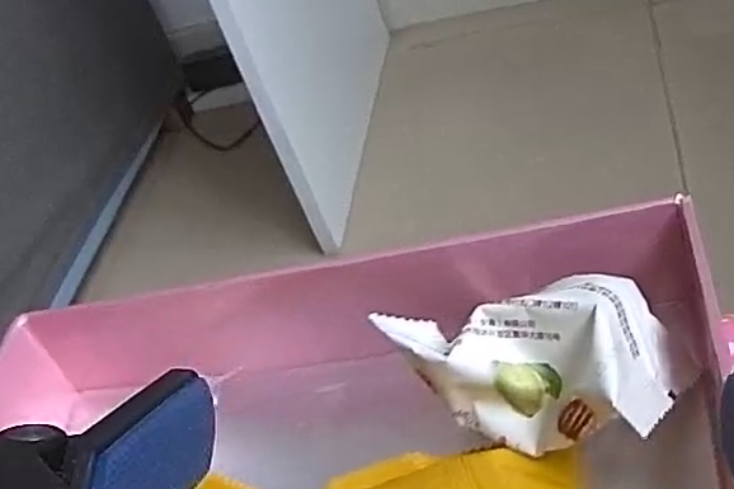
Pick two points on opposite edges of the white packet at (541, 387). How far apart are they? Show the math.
Actual size: about 4.1 cm
Opposite edges: (524, 298), (553, 450)
Size in pixels = sqrt((553 - 524)^2 + (450 - 298)^2) = 155 px
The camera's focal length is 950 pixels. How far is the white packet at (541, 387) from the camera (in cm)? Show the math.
Depth = focal length * actual size / size in pixels = 950 * 4.1 / 155 = 25.1 cm
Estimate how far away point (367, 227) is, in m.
0.91
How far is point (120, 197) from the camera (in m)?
0.97
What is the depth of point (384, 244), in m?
0.88
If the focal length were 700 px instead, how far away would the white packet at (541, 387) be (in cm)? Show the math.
Depth = focal length * actual size / size in pixels = 700 * 4.1 / 155 = 18.5 cm
